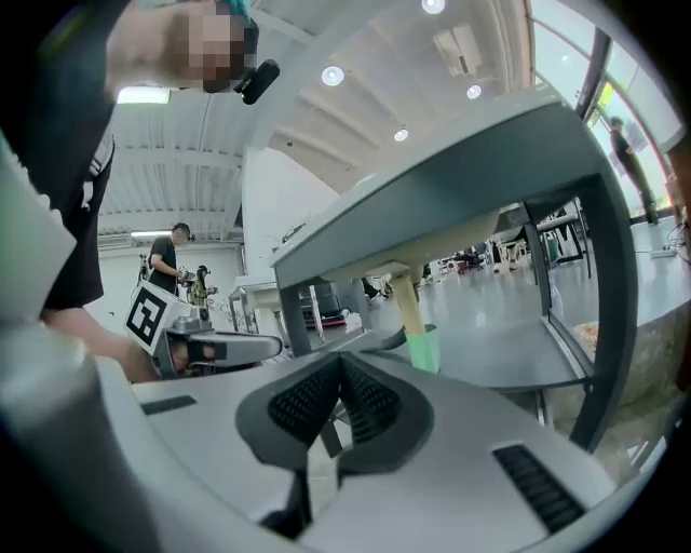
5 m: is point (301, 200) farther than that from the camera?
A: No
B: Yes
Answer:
A: No
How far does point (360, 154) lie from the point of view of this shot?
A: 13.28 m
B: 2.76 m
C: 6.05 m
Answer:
C: 6.05 m
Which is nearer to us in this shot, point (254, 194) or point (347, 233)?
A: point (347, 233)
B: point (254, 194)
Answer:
A: point (347, 233)
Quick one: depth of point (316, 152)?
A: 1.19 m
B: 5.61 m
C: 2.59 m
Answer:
B: 5.61 m
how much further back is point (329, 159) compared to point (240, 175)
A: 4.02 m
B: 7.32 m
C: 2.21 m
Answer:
A: 4.02 m
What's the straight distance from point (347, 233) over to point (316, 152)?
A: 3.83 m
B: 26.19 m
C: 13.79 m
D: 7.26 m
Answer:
D: 7.26 m
